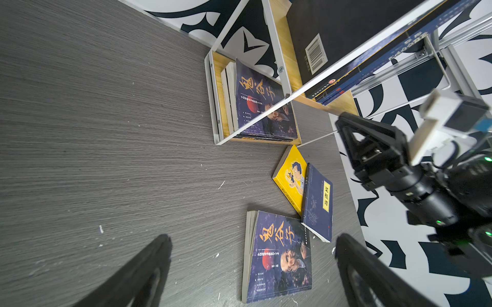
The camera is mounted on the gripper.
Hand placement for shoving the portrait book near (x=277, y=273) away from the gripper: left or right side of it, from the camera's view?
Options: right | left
left
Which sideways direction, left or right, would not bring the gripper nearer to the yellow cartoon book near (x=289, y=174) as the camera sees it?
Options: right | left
left
